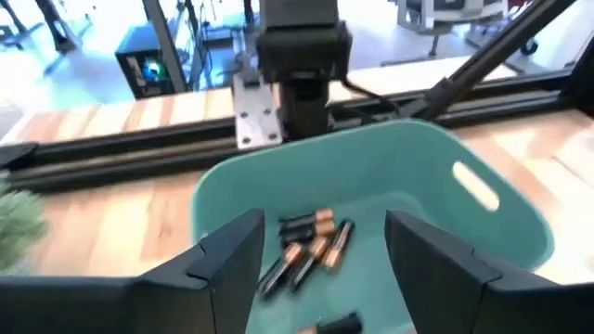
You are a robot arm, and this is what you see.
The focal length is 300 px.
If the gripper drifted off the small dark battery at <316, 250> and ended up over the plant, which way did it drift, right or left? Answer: left
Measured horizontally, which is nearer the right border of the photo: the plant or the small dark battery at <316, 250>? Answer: the small dark battery
